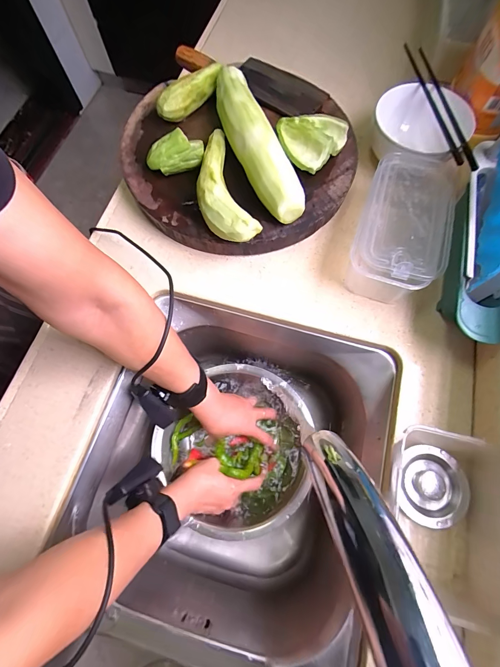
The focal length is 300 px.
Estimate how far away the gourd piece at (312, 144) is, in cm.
46.5
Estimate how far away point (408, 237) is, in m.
0.396
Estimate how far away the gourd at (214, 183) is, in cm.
43.3
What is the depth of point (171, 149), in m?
0.431
